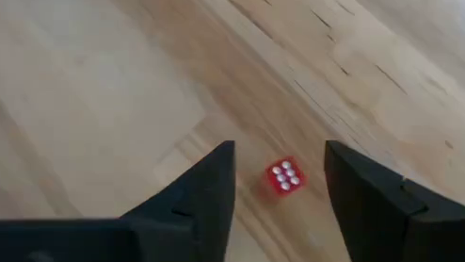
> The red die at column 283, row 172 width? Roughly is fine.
14mm
